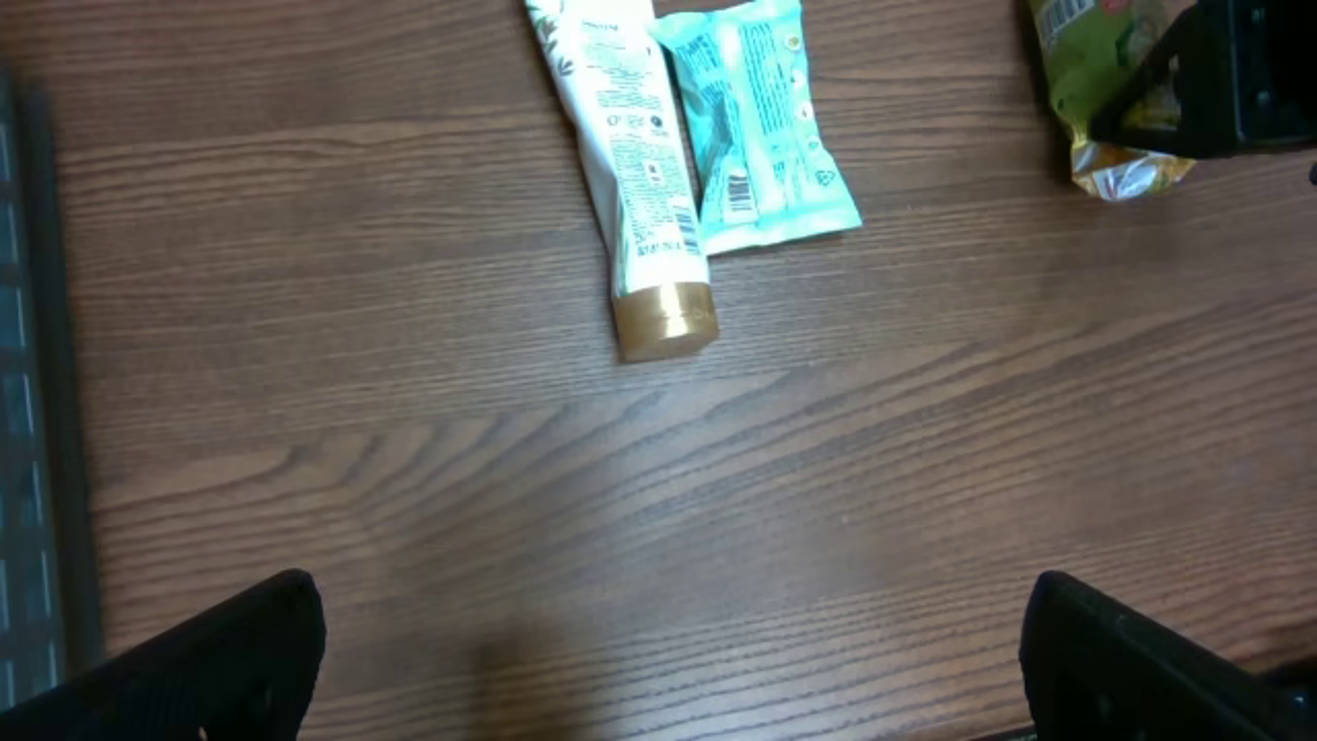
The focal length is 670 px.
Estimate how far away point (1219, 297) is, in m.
0.388
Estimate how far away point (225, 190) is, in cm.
33.5
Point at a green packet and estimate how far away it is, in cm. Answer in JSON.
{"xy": [1099, 33], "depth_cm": 34.7}
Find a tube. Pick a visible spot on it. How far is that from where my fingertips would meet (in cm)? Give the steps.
Where the fingertips would meet: at (654, 608), depth ≈ 9.5 cm
Tube: at (591, 31), depth ≈ 33.3 cm
Forward = object depth - fingertip depth = 33.3 - 9.5 = 23.8 cm
Right of the fingertips ≈ -3.4 cm
Down from the fingertips ≈ -20.4 cm
Total distance = sqrt(forward^2 + right^2 + down^2) = sqrt(23.8^2 + (-3.4)^2 + (-20.4)^2) = 31.5 cm
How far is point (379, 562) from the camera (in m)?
0.327
